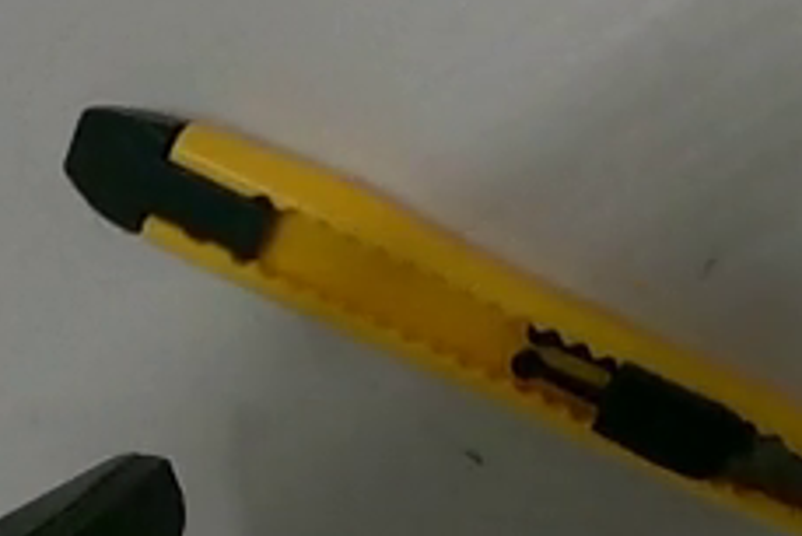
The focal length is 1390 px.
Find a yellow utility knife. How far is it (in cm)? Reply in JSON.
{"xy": [239, 208], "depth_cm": 14.9}
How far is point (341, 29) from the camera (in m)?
0.150
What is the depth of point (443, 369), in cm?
15.4
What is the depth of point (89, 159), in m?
0.150
